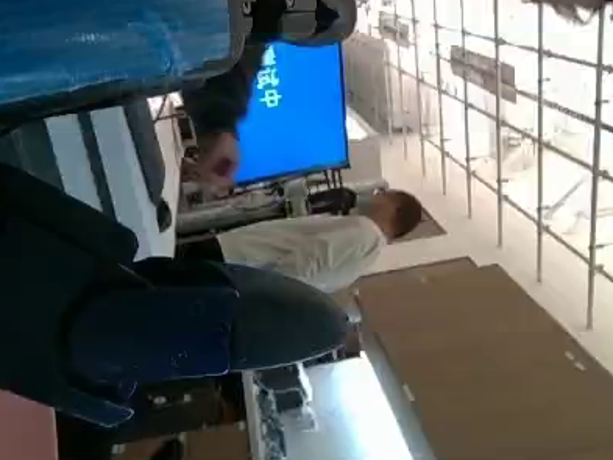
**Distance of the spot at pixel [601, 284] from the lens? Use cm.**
339.0 cm.

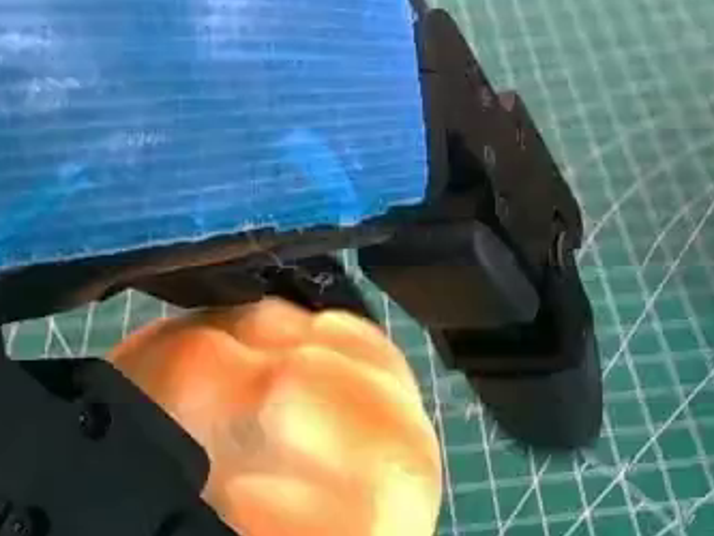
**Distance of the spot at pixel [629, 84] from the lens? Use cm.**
27.0 cm.

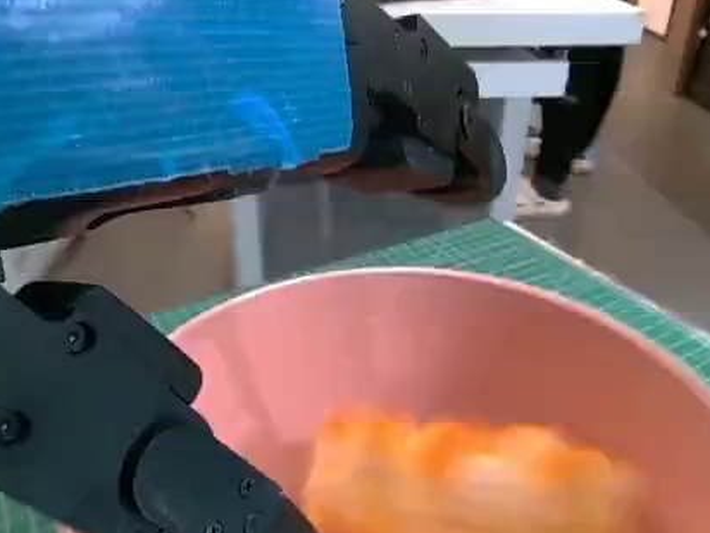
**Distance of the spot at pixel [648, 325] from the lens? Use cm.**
40.9 cm.

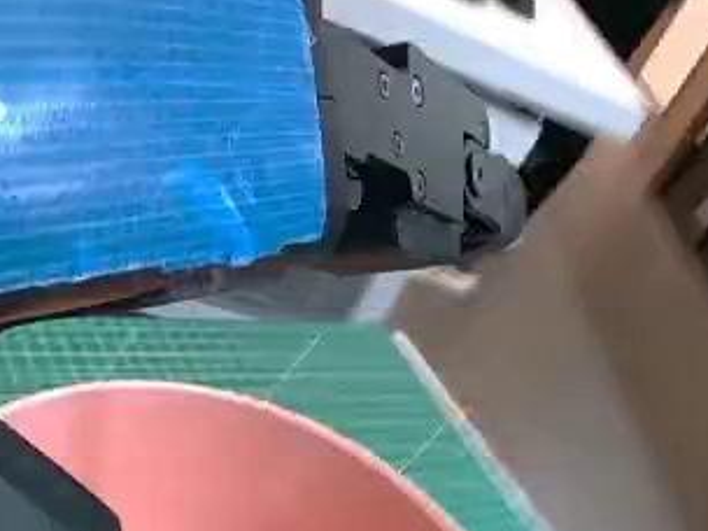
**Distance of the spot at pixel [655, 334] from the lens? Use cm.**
242.8 cm.

